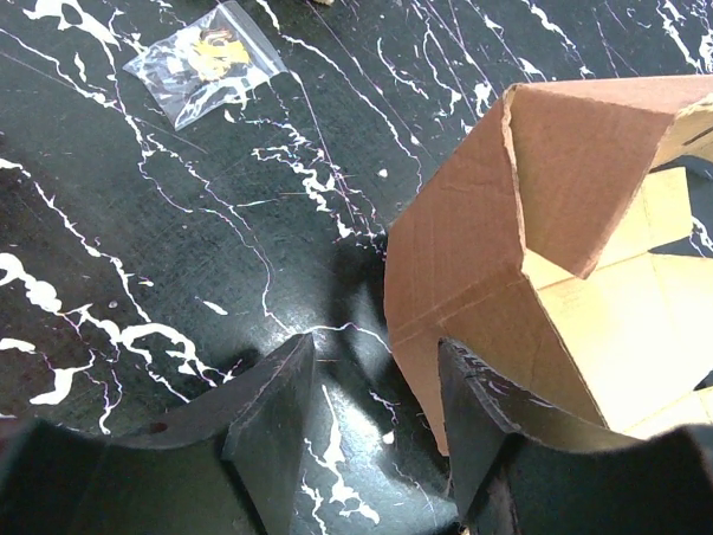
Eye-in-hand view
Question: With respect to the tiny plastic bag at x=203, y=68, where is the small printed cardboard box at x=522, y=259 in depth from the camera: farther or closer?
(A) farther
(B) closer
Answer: (B) closer

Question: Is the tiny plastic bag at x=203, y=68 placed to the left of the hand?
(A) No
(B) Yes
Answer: (B) Yes

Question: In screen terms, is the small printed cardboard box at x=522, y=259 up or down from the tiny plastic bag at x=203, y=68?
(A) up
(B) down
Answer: (B) down

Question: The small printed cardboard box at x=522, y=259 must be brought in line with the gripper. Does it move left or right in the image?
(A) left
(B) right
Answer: (A) left

